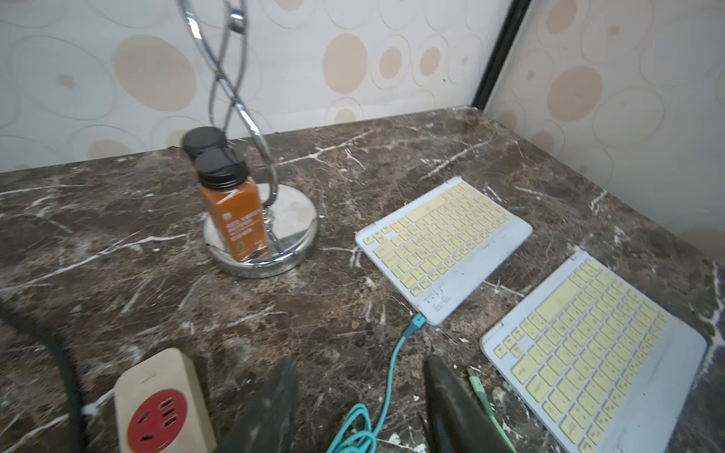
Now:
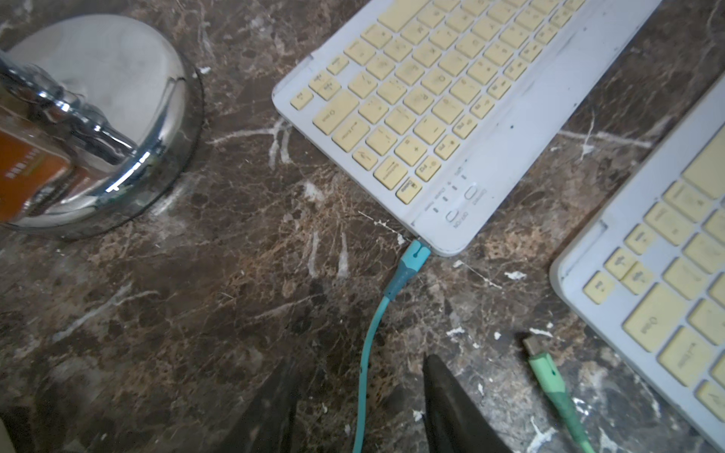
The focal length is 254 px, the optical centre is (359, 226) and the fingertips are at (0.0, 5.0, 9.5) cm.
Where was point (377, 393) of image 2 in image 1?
[396, 383]
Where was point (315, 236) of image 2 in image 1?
[369, 302]
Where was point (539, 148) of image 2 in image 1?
[474, 286]
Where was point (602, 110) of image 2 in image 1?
[502, 276]
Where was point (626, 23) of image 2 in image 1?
[511, 243]
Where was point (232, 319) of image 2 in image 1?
[325, 334]
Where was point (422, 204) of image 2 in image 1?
[422, 298]
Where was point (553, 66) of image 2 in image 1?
[480, 253]
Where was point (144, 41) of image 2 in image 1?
[302, 200]
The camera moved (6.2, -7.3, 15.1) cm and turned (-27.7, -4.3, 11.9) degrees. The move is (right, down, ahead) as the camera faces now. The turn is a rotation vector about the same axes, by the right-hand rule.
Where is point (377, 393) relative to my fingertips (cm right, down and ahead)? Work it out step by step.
Same point in image 1: (396, 383)
Lens distortion: small
Without the rotation = (396, 383) rotated by (27.7, 4.3, -11.9) degrees = (425, 235)
Shift in y = 235 - 393 = -158 px
Pixels from centre = 235 - 226 = 9 px
Depth = (focal length * move down - pixels from centre * move ahead) / shift = (254 * (-7.3) - 9 * 15.1) / (-158) = (-1854.2 - 135.9) / (-158) = -1990.1 / (-158) = 12.6 cm
Right of the camera ≈ 0.9 cm
Down from the camera ≈ 7.8 cm
From the fingertips = (right, down, depth) - fingertips = (0.9, 7.8, 12.6) - (0.0, 5.0, 9.5) = (0.9, 2.8, 3.1) cm
Between the fingers? no
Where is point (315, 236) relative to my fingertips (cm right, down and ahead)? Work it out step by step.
Same point in image 1: (369, 302)
Lens distortion: small
Without the rotation = (369, 302) rotated by (27.7, 4.3, -11.9) degrees = (390, 172)
Shift in x = 390 - 315 = 75 px
Pixels from centre = 390 - 359 = 31 px
Depth = (focal length * move right - pixels from centre * move ahead) / shift = (254 * 6.2 - 31 * 15.1) / 75 = (1574.8 - 468.1) / 75 = 1106.7 / 75 = 14.8 cm
Right of the camera = (x - centre x) * depth / focal length = (315 - 359) * 14.8 / 254 = -2.6 cm
Down from the camera = (y - centre y) * depth / focal length = (236 - 226) * 14.8 / 254 = 0.6 cm
From the fingertips = (right, down, depth) - fingertips = (-2.6, 0.6, 14.8) - (0.0, 5.0, 9.5) = (-2.6, -4.4, 5.3) cm
Between the fingers? no
